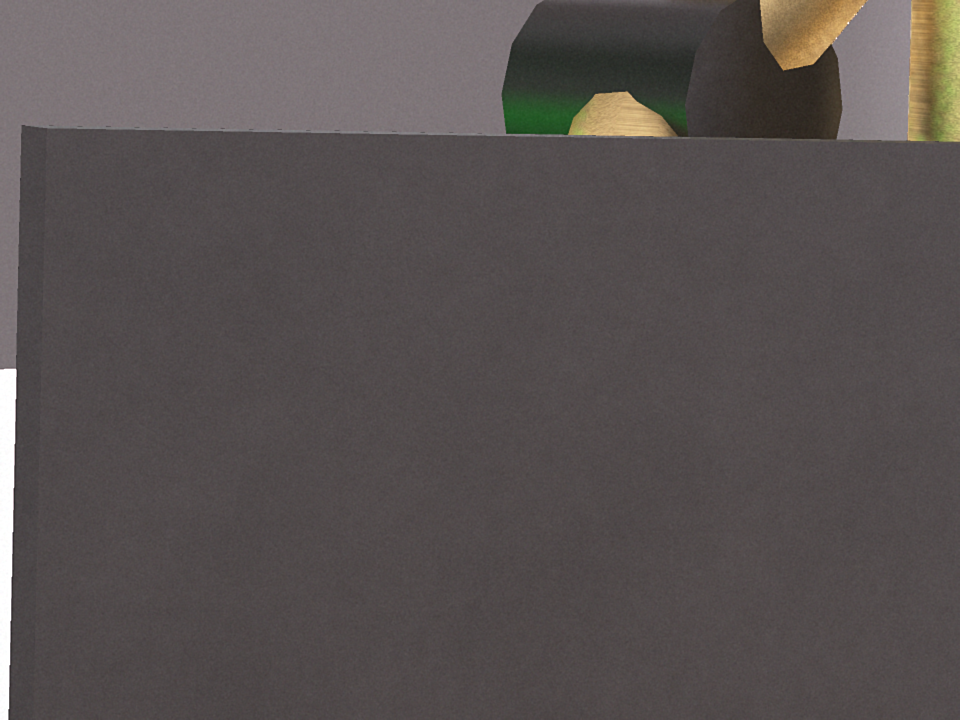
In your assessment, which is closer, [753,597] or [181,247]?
[181,247]

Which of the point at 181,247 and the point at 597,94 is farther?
the point at 597,94

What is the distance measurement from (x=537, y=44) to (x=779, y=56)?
4.40 inches

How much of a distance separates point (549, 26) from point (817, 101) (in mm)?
126

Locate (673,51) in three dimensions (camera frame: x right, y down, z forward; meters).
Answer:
(0.084, -0.134, 1.444)

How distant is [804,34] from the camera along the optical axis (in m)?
1.470

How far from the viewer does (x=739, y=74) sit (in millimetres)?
1455

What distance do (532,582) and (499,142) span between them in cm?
14.4

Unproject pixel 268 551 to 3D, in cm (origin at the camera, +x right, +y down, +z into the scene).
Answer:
(-6.6, 6.0, 103.6)

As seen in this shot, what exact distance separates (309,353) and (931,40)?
517 millimetres

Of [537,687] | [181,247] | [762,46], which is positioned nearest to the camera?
[181,247]

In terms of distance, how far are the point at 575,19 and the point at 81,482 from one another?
55.7 cm

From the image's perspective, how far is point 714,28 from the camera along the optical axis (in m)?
1.441

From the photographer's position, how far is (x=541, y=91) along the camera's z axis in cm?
149.6

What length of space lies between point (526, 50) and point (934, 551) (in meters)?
0.423

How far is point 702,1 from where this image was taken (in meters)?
1.461

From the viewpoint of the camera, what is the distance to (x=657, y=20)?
146.4 centimetres

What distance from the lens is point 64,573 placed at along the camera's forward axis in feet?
3.288

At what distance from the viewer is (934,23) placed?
146.3 centimetres

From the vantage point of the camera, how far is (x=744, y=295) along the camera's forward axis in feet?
3.657

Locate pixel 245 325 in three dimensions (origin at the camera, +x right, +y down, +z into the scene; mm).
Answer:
(-72, -11, 1023)

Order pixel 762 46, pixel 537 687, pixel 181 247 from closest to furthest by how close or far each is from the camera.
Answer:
pixel 181 247 < pixel 537 687 < pixel 762 46
